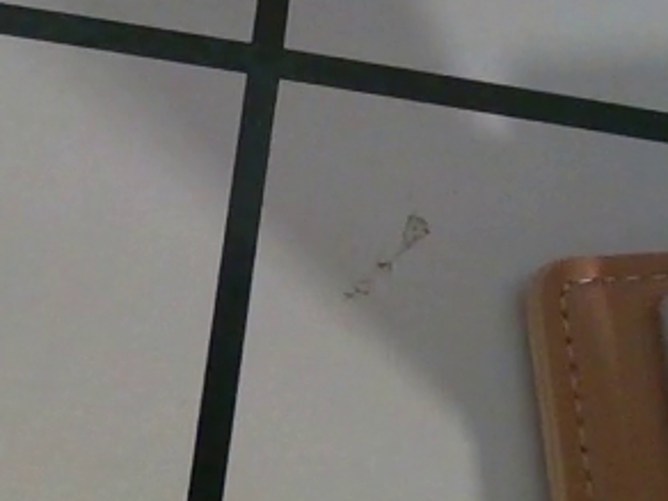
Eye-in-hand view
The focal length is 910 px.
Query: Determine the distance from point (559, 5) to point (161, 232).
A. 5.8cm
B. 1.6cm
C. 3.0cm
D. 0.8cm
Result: A
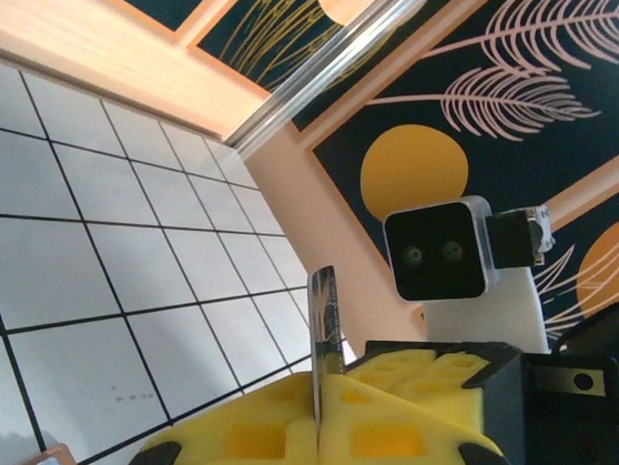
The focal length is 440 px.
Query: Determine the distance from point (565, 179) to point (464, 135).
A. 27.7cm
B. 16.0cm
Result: B
